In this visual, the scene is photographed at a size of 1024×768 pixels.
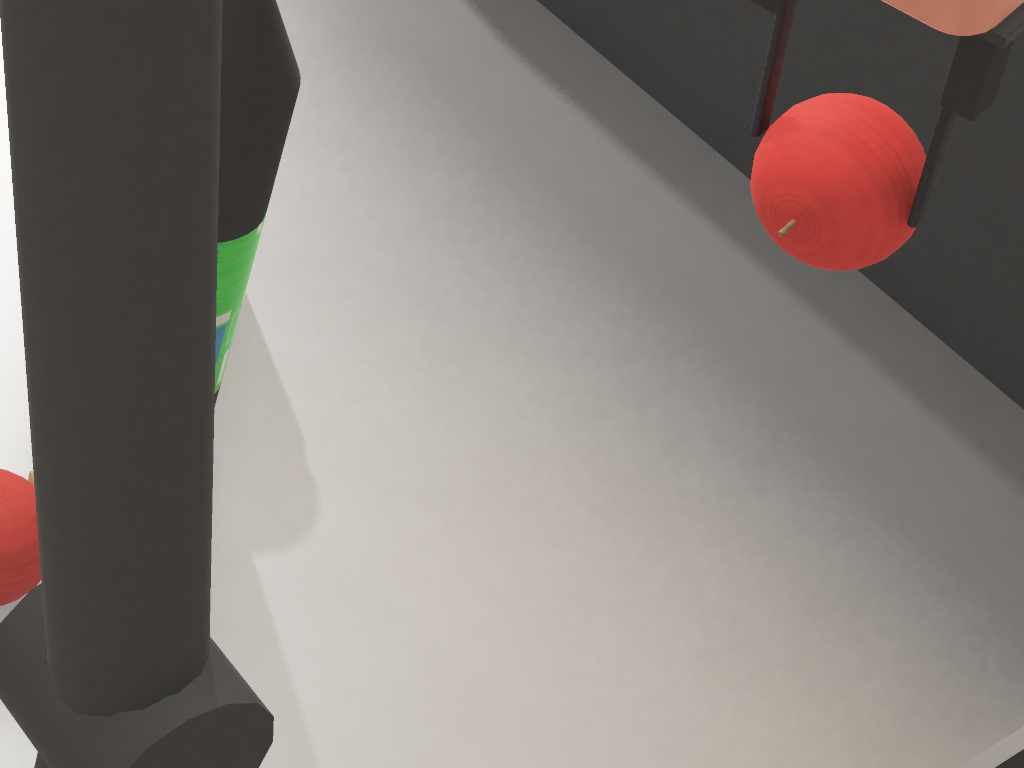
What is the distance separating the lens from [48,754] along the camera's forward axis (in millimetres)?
805

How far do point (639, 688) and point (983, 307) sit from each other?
0.44 meters

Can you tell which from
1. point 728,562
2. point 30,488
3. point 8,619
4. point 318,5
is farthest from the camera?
point 318,5

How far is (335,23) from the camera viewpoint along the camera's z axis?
61.96 inches

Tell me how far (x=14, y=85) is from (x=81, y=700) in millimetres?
275

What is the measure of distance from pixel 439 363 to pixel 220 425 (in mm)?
157

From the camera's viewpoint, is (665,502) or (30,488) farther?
(665,502)

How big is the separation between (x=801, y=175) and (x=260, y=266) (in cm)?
52.2

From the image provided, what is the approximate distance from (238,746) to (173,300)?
23.8 cm

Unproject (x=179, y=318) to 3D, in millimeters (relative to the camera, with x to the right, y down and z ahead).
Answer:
(-98, -19, 645)

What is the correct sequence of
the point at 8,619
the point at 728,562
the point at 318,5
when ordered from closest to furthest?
the point at 8,619 → the point at 728,562 → the point at 318,5

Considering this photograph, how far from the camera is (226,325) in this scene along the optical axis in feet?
3.72

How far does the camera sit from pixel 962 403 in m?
1.44

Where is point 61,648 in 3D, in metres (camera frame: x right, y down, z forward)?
(-0.158, 0.093, 0.768)

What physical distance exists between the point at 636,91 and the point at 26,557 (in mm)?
731

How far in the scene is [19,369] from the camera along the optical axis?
1.20 meters

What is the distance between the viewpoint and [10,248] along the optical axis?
4.199 feet

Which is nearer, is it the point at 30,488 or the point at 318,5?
the point at 30,488

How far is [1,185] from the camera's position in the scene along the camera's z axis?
1322 mm

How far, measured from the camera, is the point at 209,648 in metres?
0.81

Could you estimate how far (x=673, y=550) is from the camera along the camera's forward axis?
1.24 metres

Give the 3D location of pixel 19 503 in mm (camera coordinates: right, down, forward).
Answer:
(-234, 57, 1041)

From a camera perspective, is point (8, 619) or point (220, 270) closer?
point (8, 619)
